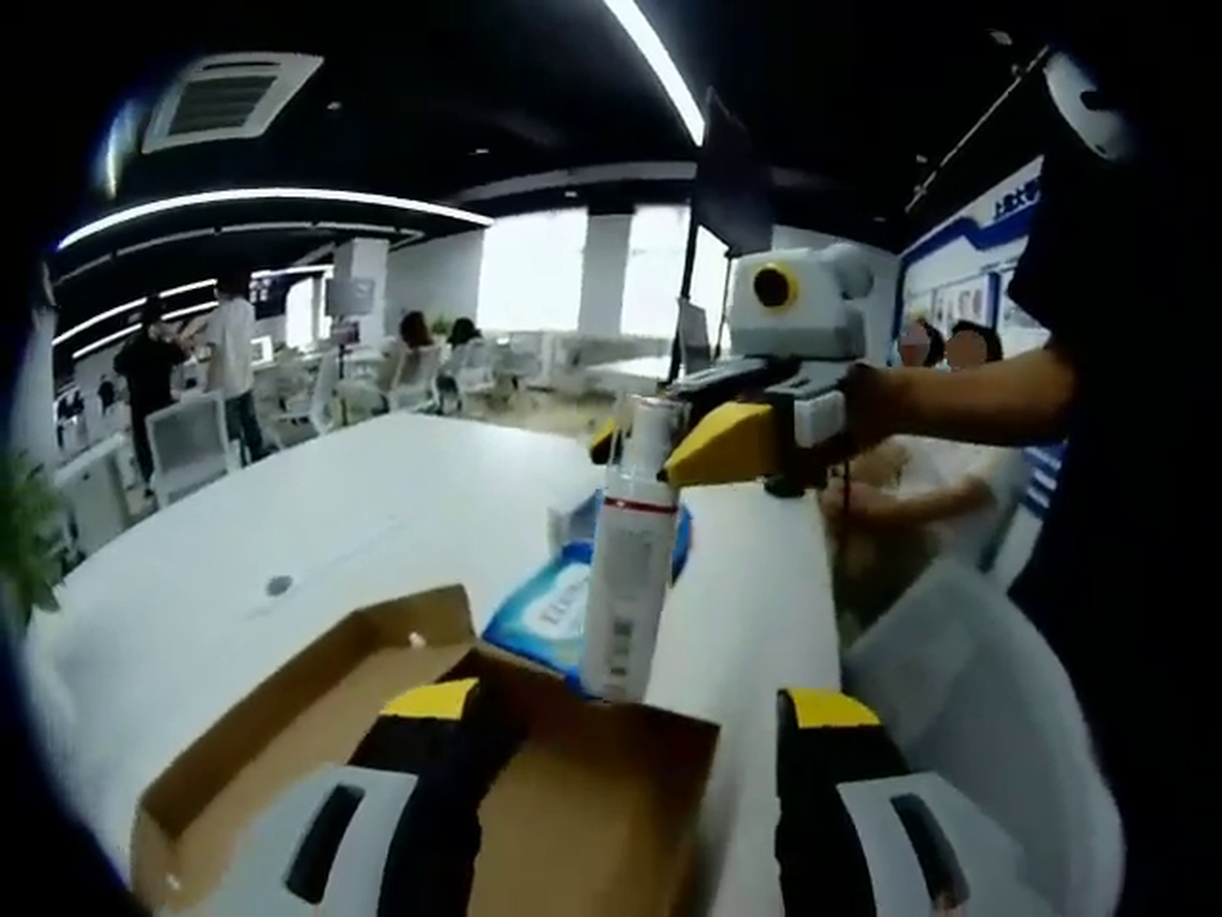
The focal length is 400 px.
The bottle near (638, 516) has a width of 2.8 centimeters.
The Euclidean distance from the cardboard box near (587, 816) to the bottle near (638, 516) measures 21.0 centimeters.
